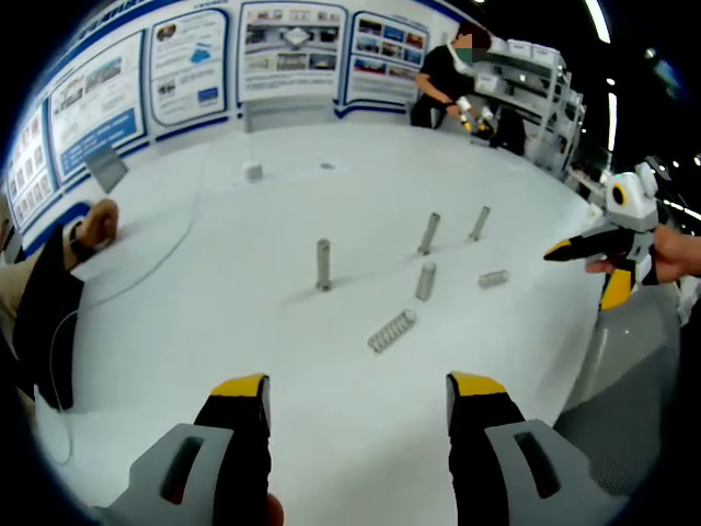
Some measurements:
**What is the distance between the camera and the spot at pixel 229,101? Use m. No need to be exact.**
~1.35 m

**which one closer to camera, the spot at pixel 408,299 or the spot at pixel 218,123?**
the spot at pixel 408,299

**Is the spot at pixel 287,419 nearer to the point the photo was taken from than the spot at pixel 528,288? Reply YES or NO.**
YES

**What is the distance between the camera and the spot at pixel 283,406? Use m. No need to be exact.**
~0.15 m

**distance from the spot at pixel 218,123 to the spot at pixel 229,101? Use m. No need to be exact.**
~0.21 m

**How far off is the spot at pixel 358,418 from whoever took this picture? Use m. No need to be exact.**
~0.15 m

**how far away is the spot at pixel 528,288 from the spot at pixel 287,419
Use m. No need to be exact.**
~0.34 m

